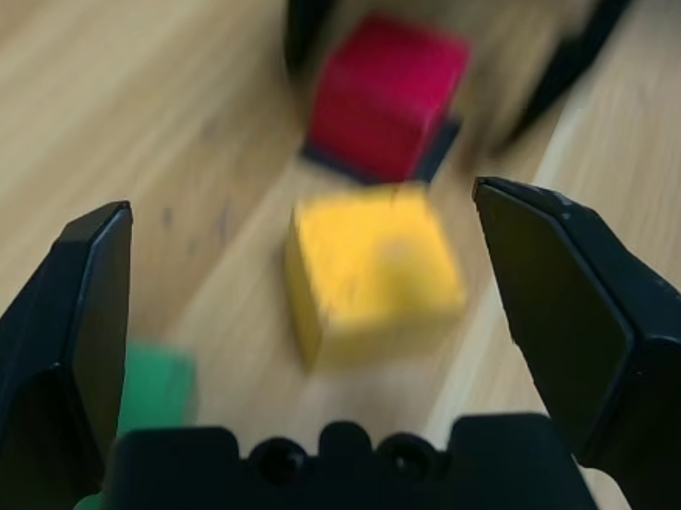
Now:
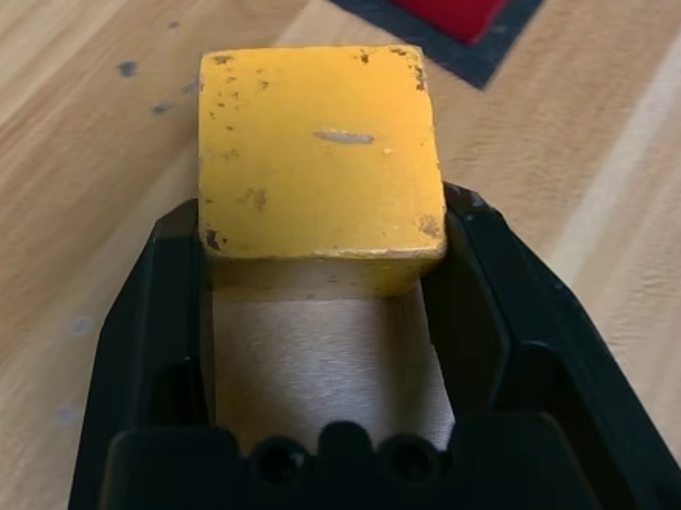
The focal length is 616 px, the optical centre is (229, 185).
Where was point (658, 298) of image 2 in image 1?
hidden
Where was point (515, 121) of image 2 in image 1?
hidden
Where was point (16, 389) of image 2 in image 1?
hidden
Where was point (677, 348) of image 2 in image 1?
hidden
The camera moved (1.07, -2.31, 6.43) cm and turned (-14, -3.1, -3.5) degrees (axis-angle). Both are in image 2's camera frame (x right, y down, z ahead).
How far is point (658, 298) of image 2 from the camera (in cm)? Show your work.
Same point in image 1: hidden, so can't triangulate
Estimated depth ≈ 13.2 cm
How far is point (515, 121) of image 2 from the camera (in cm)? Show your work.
Same point in image 1: hidden, so can't triangulate
Estimated depth ≈ 14.7 cm
